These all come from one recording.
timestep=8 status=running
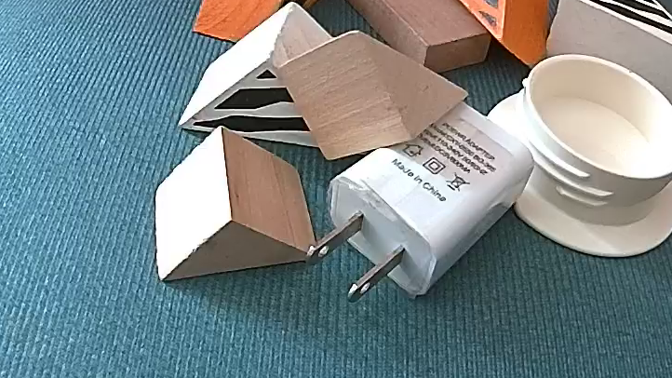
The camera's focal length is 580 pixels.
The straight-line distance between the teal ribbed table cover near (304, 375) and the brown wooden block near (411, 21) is 5 in.
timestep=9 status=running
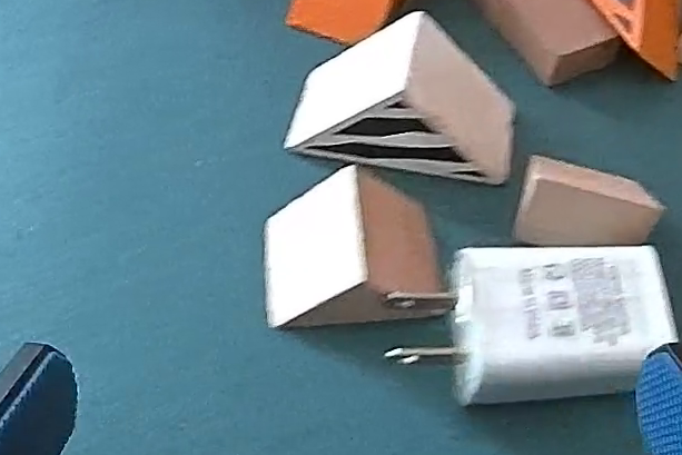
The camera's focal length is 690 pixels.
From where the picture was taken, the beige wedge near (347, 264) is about 6 in away.
